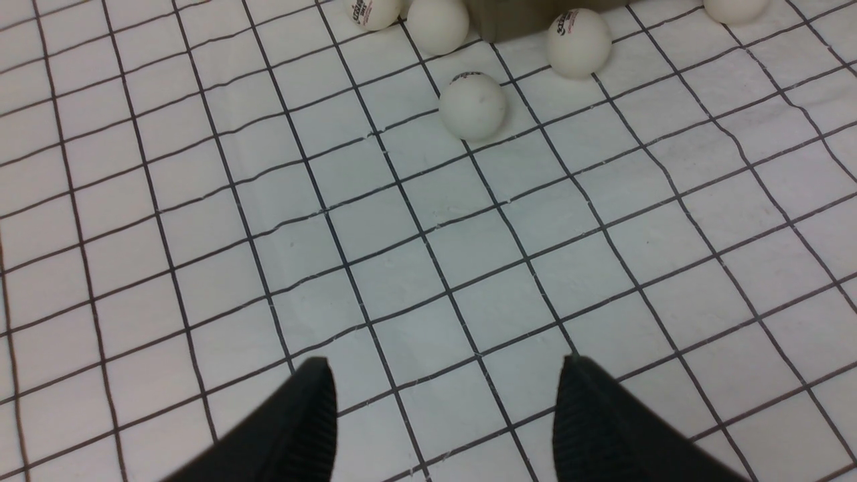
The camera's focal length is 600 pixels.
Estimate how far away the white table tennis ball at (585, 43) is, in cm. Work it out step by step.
True size ≈ 3.9 cm
Endpoints: (546, 43), (611, 43)
Size in pixels = 611 − 546 = 65 px
Depth = focal length × true size ÷ size in pixels = 600 × 3.9 ÷ 65 = 36.0 cm
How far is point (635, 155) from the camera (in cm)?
36.5
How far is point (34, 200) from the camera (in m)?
0.381
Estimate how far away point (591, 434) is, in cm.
9.5
